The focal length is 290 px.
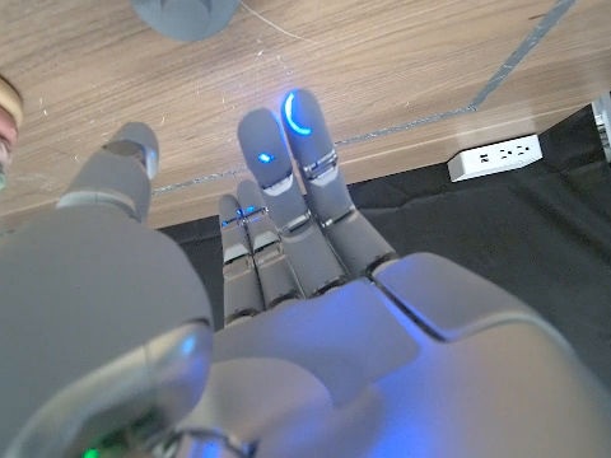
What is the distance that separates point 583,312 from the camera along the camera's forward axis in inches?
23.44

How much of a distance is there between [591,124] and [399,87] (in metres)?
0.509

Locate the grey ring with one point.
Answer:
(186, 15)

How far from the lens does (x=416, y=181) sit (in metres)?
0.670

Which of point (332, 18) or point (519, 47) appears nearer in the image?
point (332, 18)

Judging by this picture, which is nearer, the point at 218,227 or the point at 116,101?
the point at 116,101

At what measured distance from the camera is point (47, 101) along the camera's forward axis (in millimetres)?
213

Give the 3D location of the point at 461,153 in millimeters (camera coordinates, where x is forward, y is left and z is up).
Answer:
(601, -304, 137)

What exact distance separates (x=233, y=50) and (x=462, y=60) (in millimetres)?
224

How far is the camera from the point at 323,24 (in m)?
0.211

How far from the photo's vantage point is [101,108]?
0.237 meters

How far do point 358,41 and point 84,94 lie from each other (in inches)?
8.84

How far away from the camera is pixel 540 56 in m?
0.323

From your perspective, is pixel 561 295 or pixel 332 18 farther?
pixel 561 295

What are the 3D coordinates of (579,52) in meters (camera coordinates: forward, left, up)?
(0.333, -0.283, 0.168)

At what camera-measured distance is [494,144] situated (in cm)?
59.3

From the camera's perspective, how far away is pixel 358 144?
0.449 meters

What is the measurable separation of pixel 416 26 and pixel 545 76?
0.235 metres
